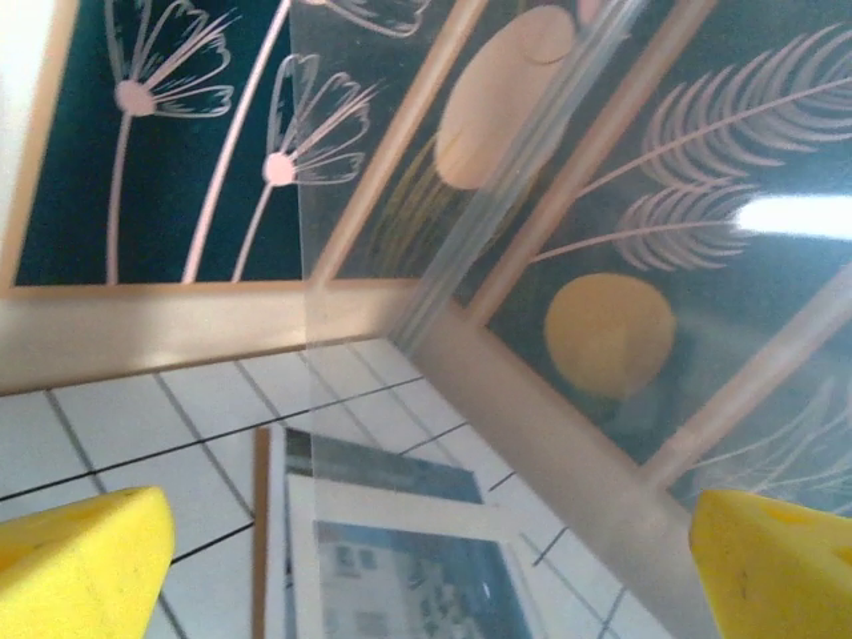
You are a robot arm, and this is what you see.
Is the brown backing board at pixel <261, 533> right of the gripper or left of it? Answer: The brown backing board at pixel <261, 533>? left.
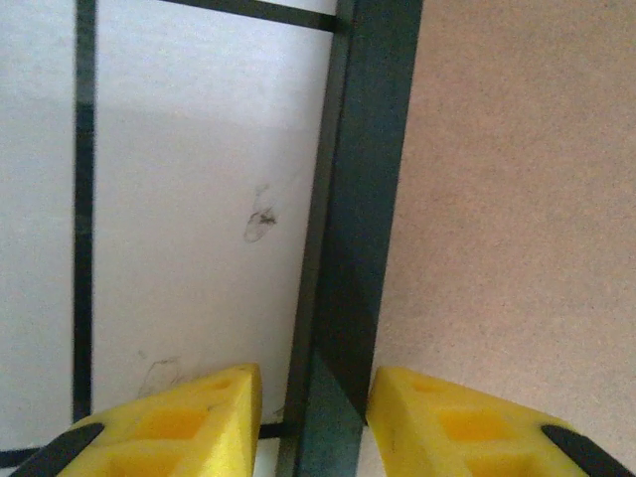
Is the brown backing board at pixel <517, 199> right of the gripper or left of it? Answer: The brown backing board at pixel <517, 199>? right.
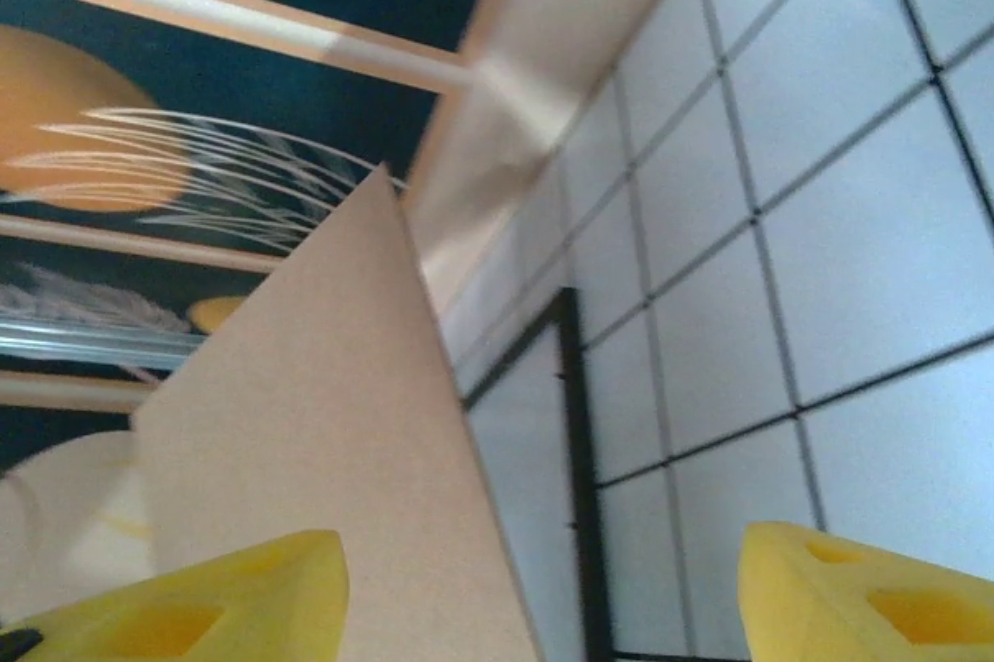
Is the board at pixel <312, 462> right of the gripper or left of it? Answer: The board at pixel <312, 462>? left.
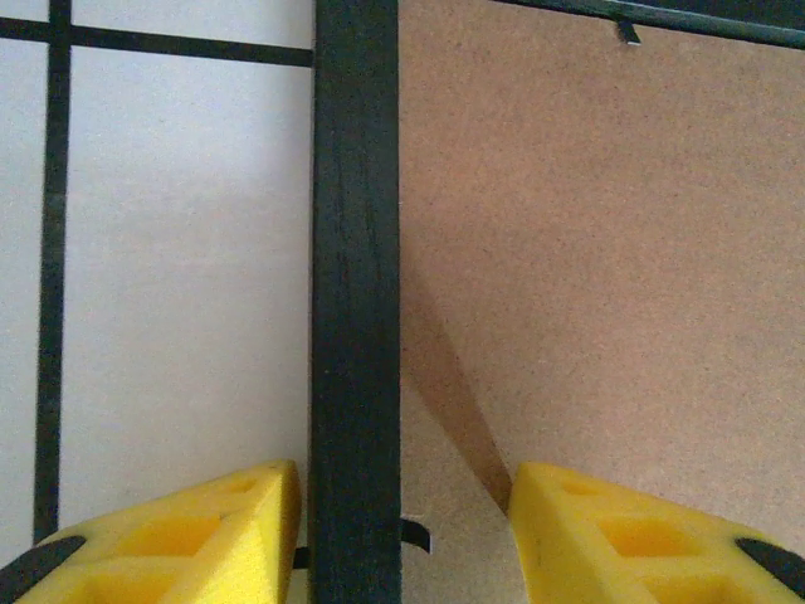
Is the board at pixel <604, 252> right of the gripper or left of it? Answer: The board at pixel <604, 252>? right.
